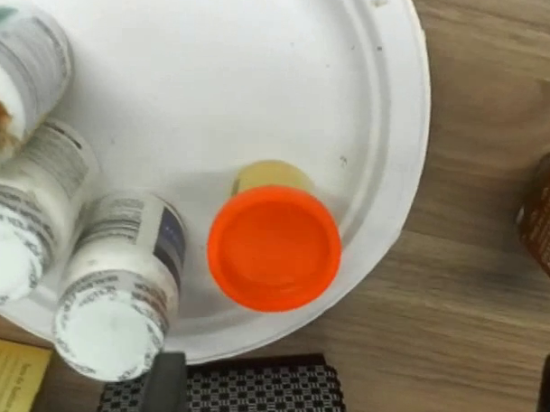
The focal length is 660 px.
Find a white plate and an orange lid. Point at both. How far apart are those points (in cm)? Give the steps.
White plate: pixel (219, 65), depth ~ 26.7 cm
Orange lid: pixel (275, 249), depth ~ 24.9 cm
Difference across the image ~ 7.8 cm
Depth difference = 26.7 - 24.9 = 1.8 cm
Distance = sqrt(difference across the image**2 + depth difference**2) = sqrt(7.8**2 + 1.8**2) = 8.0 cm
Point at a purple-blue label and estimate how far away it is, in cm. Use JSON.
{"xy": [168, 241], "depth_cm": 27.0}
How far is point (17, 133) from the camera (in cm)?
20.5
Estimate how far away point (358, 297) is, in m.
0.33
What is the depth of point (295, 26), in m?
0.26
